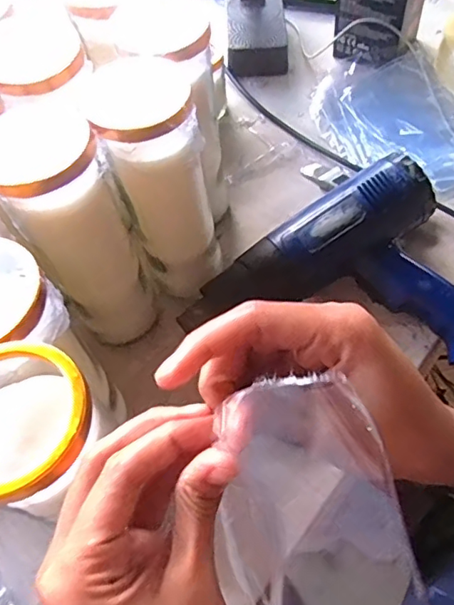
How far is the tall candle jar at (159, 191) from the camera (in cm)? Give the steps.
Edges: (116, 59), (215, 276)
Physical size ≈ 19.5 cm
Apparent size = √((215 − 116)² + (276 − 59)²) = 239 px
Focal length ≈ 530 px
Depth = focal length × physical size ÷ apparent size = 530 × 19.5 ÷ 239 = 43.2 cm
